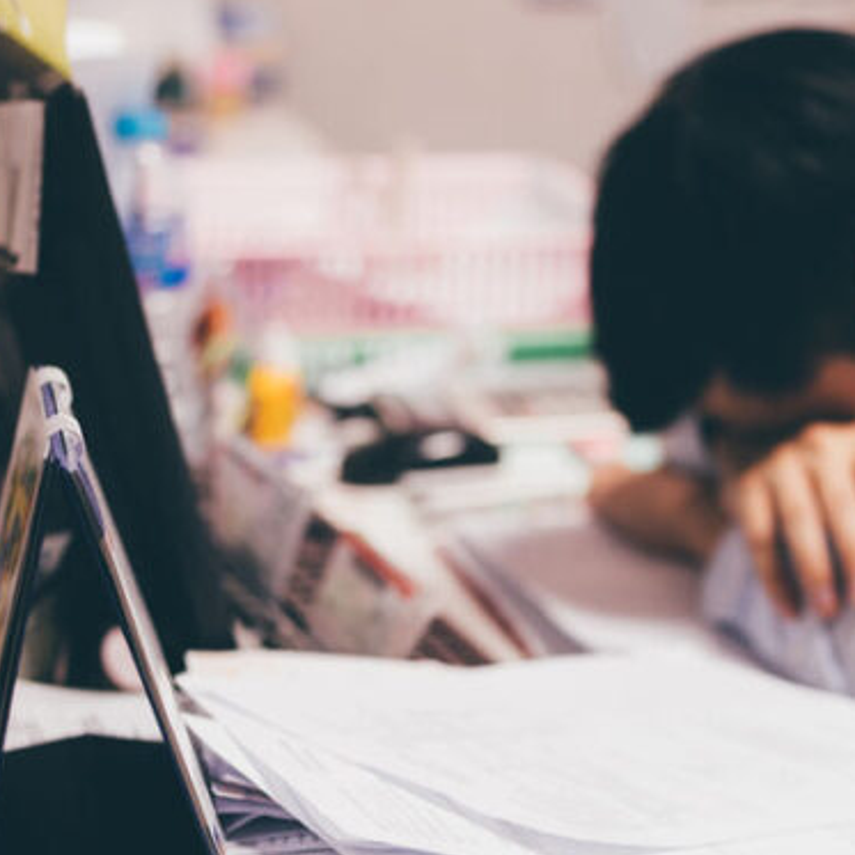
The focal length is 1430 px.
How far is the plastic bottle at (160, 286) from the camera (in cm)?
118.8
